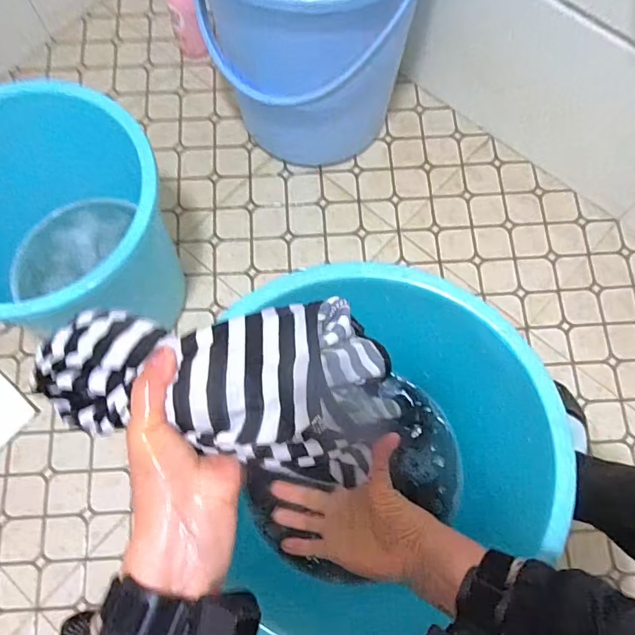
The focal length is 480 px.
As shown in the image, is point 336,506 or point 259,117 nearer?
point 336,506

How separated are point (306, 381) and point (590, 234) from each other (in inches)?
34.39

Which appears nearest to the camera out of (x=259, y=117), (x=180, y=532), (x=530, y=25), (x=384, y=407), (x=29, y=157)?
(x=180, y=532)

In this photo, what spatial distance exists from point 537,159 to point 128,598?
1040 millimetres

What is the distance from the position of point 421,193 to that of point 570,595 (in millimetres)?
811

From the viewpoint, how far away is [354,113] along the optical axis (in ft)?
3.20

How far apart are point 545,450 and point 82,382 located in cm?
41.2

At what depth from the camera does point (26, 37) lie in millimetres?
1129

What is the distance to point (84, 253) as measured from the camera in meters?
0.84

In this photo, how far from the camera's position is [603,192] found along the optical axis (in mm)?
944

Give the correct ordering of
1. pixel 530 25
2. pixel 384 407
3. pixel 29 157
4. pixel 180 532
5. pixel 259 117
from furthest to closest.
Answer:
1. pixel 259 117
2. pixel 530 25
3. pixel 29 157
4. pixel 384 407
5. pixel 180 532

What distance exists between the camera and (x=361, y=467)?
0.35 metres

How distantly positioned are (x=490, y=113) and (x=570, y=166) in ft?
0.63

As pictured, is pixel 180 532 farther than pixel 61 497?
No

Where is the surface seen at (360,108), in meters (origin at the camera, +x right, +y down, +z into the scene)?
(0.080, -0.382, 0.973)

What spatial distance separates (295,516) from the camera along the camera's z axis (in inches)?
17.81

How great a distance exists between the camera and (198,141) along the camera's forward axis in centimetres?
106.2

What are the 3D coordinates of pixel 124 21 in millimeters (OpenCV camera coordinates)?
(-432, -647, 1183)

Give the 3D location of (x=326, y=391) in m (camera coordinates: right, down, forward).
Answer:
(0.007, 0.053, 0.328)

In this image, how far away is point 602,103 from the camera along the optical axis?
844 millimetres

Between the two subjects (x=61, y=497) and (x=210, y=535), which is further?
(x=61, y=497)

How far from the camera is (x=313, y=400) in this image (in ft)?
1.06

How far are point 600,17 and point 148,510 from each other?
0.90 metres
